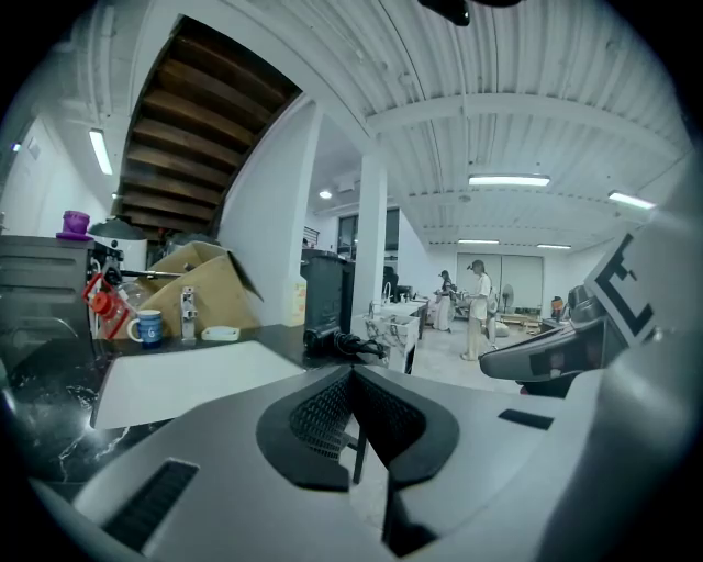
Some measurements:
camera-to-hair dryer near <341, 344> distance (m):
0.471
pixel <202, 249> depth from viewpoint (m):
0.688
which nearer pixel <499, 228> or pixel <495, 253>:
pixel <499, 228>
